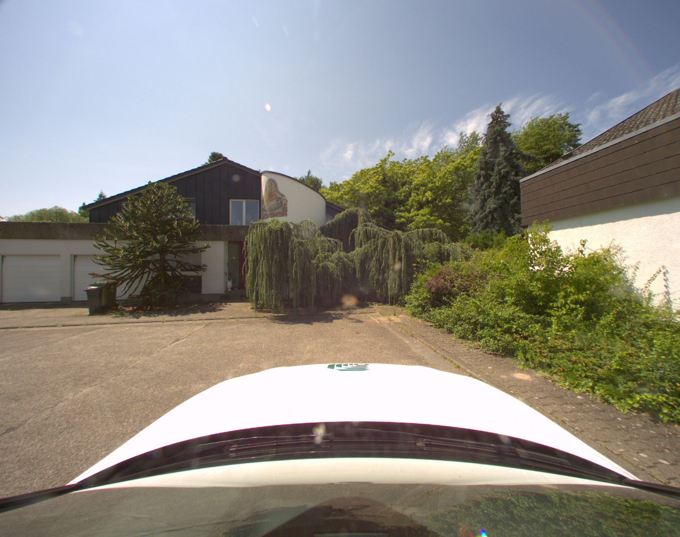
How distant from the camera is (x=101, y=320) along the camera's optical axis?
836cm

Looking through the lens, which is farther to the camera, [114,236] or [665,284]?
[114,236]

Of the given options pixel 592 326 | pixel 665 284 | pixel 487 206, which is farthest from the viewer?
pixel 487 206

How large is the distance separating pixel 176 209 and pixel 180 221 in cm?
89

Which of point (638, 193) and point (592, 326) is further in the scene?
point (638, 193)

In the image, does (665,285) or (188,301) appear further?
(188,301)

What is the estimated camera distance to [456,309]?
6.04 meters

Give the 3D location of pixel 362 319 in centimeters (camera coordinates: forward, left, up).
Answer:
(770, -53, -157)

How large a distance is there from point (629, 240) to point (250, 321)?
9590mm

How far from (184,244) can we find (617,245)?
14103 mm

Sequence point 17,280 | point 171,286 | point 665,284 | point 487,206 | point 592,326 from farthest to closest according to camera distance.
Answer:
point 487,206 > point 17,280 > point 171,286 > point 665,284 > point 592,326

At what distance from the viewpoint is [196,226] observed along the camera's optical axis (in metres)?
12.0

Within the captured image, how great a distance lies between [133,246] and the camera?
1141 cm

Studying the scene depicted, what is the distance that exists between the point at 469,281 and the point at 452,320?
140 centimetres

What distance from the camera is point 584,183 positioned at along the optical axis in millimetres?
6169

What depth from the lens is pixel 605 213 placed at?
593 cm

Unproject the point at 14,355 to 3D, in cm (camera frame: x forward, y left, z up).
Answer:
(507, 658, -174)

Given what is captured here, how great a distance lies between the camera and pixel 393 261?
9.93 meters

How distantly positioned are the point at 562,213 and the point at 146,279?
1587 centimetres

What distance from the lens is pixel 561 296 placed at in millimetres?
4553

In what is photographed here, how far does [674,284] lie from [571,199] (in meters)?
2.70

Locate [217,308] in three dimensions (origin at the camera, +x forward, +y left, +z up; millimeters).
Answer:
(10226, 5125, -1651)

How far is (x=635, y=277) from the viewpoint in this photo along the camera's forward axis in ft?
18.5
